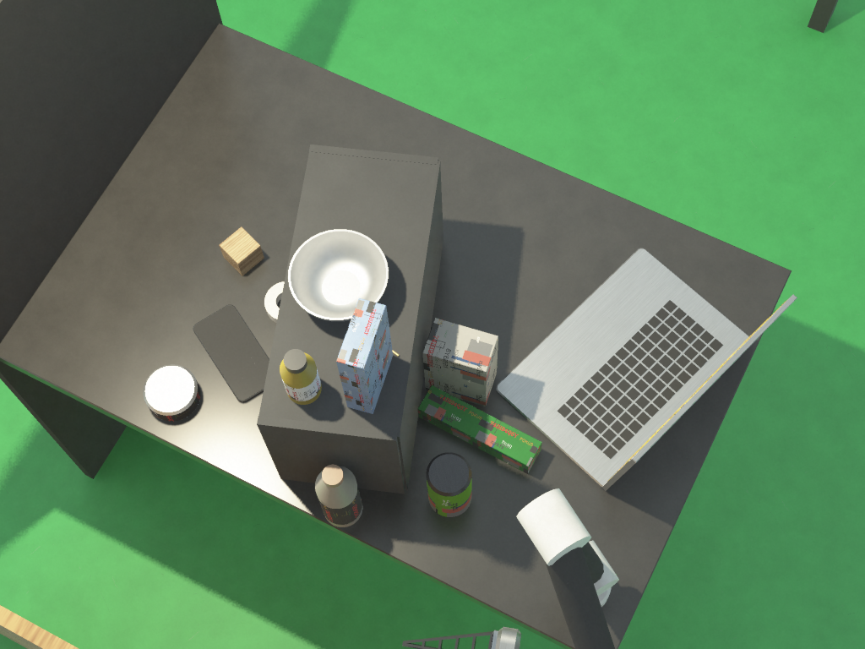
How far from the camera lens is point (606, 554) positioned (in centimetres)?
205.4

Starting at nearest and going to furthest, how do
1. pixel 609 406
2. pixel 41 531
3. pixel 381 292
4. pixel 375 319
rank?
pixel 375 319 < pixel 381 292 < pixel 609 406 < pixel 41 531

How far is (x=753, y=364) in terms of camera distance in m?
2.881

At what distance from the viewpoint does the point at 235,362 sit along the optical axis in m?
2.182

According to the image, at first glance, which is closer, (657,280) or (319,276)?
(319,276)

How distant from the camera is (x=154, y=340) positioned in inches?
86.97

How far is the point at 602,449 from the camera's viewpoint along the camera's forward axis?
2.106m

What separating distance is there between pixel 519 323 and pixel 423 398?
19.8cm

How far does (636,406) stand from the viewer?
2.131 meters

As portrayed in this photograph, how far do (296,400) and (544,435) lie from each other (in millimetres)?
440

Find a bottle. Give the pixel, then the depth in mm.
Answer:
(300, 377), 1809 mm

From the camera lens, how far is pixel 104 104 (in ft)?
7.212

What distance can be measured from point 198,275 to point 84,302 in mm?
187

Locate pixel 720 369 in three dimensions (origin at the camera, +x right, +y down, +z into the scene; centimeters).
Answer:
(40.4, 6.3, 193.0)

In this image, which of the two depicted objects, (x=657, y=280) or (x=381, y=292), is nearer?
(x=381, y=292)

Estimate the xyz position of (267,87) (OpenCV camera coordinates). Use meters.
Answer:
(-0.286, -0.411, 2.391)

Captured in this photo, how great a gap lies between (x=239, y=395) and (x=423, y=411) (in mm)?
294

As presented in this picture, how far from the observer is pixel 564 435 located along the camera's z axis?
2.116 meters

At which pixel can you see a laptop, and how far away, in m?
[625, 367], 2.157 m
